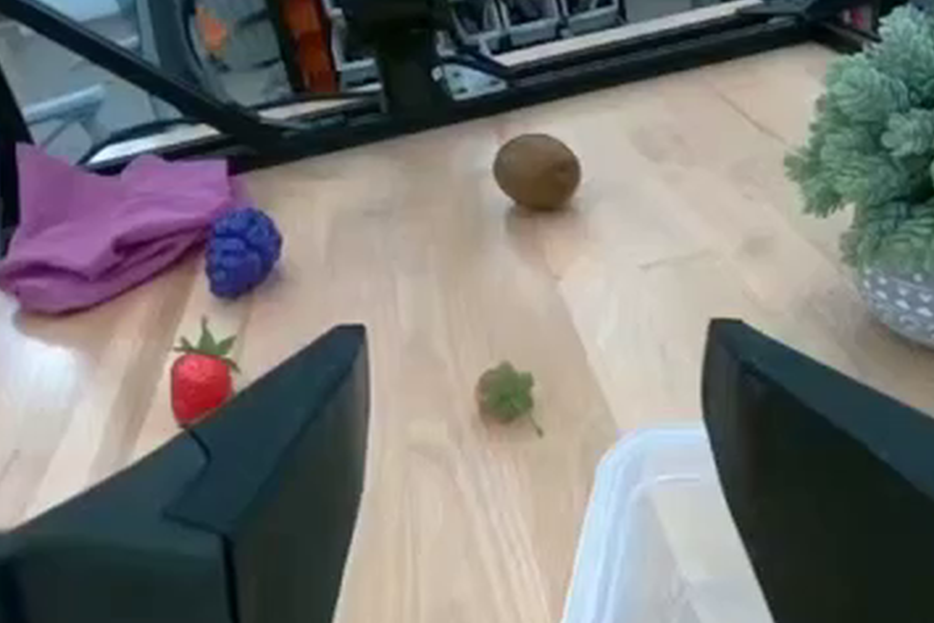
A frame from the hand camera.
Question: To increase the gap between the kiwi and the red strawberry at x=203, y=366 by moving only the kiwi, do I sweep it left or right in the image?
Answer: right

Question: If the kiwi were slid right in the camera's view with the gripper held still, would the two get closer?
Answer: no

Question: Counting everything to the gripper's left as seen by the camera, is the red strawberry at x=203, y=366 one of the things counted?
Answer: yes

Question: Pushing a blind up over this picture from the bottom, which disappears first: the kiwi or the red strawberry at x=203, y=366?
Answer: the red strawberry

